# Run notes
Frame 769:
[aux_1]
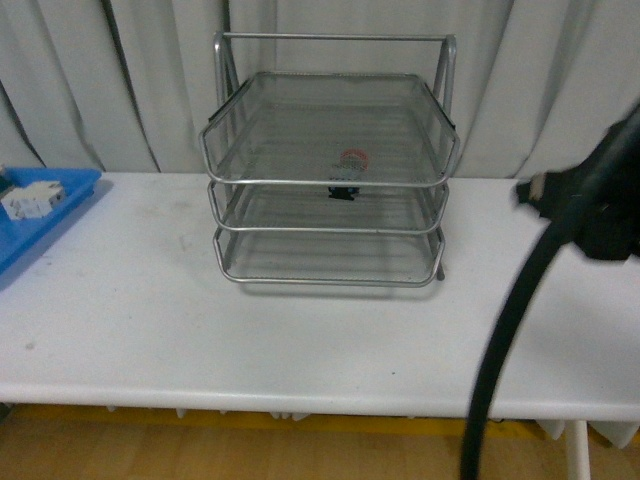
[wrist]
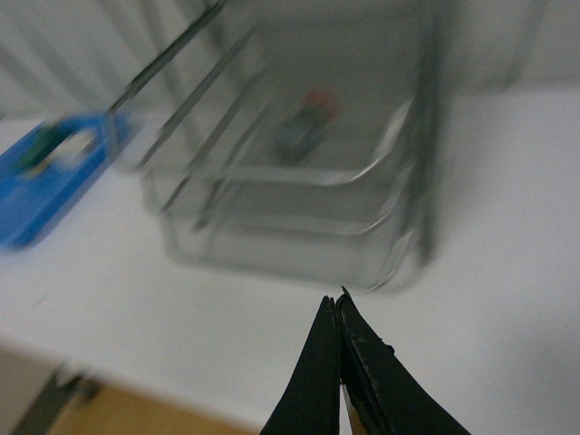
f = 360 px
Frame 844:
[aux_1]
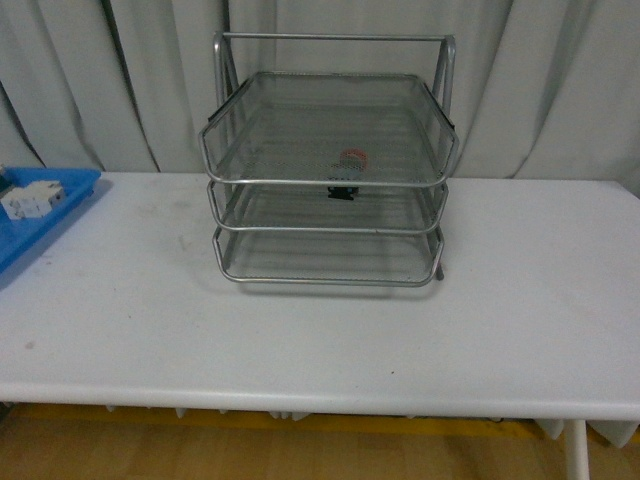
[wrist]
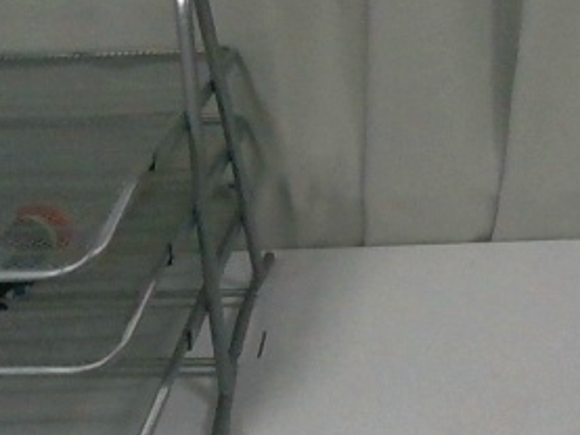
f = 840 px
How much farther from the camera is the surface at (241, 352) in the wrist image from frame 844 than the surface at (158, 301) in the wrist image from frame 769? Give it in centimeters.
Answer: 19.9 cm
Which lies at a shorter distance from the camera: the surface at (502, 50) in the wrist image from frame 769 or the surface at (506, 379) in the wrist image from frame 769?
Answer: The surface at (506, 379) in the wrist image from frame 769
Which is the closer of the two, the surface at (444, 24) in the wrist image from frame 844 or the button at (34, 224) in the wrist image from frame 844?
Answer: The button at (34, 224) in the wrist image from frame 844
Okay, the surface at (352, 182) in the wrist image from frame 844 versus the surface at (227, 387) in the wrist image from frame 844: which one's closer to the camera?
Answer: The surface at (227, 387) in the wrist image from frame 844
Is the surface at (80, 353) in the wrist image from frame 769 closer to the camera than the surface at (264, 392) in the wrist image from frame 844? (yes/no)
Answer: Yes
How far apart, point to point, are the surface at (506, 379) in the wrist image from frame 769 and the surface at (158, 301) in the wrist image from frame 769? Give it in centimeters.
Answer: 34.2 cm
